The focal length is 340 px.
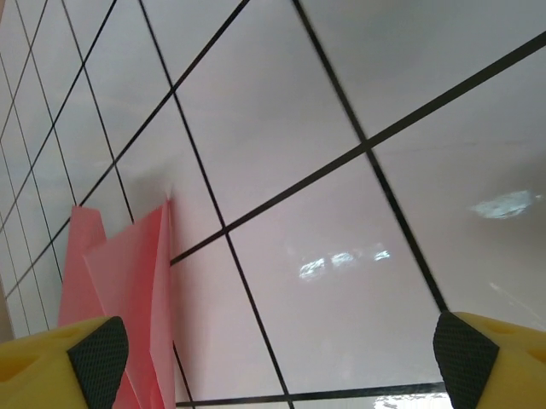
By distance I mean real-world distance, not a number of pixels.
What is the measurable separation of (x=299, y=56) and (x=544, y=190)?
112 mm

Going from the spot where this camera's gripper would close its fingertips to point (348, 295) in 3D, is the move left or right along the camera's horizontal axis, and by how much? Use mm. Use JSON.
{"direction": "right", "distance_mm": 33}

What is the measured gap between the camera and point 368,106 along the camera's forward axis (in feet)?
0.455

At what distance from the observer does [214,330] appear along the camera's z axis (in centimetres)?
22.1

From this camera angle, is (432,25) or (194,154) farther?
(194,154)

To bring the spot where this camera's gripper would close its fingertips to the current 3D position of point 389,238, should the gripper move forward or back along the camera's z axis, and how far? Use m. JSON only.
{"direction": "forward", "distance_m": 0.046}

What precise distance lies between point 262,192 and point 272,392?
11.5 cm

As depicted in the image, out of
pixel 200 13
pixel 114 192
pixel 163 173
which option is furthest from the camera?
pixel 114 192

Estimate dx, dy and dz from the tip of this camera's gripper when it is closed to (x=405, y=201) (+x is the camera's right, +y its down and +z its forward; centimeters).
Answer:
(5.1, -3.7, 4.1)

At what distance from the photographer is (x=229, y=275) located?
0.205 metres

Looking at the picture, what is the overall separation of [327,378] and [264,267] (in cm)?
6.4

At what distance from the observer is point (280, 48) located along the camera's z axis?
0.164m

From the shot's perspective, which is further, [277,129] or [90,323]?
[277,129]

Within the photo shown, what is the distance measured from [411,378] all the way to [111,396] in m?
0.115

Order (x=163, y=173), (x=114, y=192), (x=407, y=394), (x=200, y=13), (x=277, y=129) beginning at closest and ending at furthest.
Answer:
(x=407, y=394) → (x=277, y=129) → (x=200, y=13) → (x=163, y=173) → (x=114, y=192)

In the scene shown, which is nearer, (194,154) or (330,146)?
(330,146)

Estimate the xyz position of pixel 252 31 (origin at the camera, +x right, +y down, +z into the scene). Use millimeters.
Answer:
(-11, -91, 174)

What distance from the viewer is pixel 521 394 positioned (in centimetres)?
6.2

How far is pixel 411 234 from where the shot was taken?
0.438 feet

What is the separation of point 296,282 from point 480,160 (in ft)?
0.325

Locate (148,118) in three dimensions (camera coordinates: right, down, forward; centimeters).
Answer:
(-9.0, -6.5, 24.3)

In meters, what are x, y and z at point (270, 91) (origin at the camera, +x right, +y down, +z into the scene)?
(-0.001, -0.059, 0.170)

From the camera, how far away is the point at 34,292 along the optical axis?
1.564ft

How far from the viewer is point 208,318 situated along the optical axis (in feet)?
0.733

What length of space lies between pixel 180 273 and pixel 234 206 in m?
0.076

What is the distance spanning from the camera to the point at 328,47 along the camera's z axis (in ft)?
0.483

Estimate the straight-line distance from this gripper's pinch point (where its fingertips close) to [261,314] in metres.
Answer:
0.102
